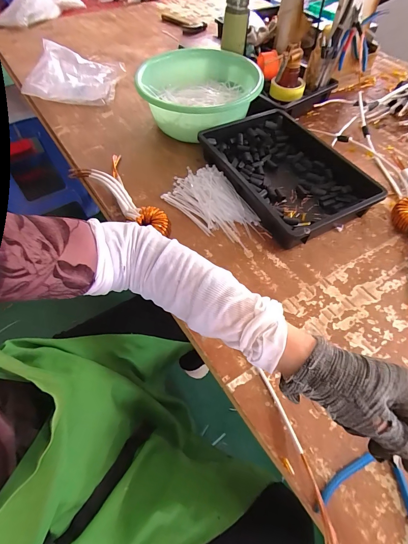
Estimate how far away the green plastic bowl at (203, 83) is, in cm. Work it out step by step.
Edges: (135, 85), (263, 85)
Real size ≈ 33.6 cm
Apparent size = 263 - 135 = 128 px
Focal length ≈ 290 px
Distance from the camera = focal length × real size / apparent size = 290 × 33.6 / 128 = 76.1 cm
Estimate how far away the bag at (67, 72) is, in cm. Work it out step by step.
Edges: (31, 70), (114, 97)
Real size ≈ 25.8 cm
Apparent size = √((114 - 31)² + (97 - 70)²) = 87 px
Distance from the camera = focal length × real size / apparent size = 290 × 25.8 / 87 = 86.0 cm
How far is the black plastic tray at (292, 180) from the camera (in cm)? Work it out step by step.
Edges: (198, 136), (385, 196)
Real size ≈ 44.6 cm
Apparent size = √((385 - 198)² + (196 - 136)²) = 196 px
Distance from the camera = focal length × real size / apparent size = 290 × 44.6 / 196 = 66.0 cm
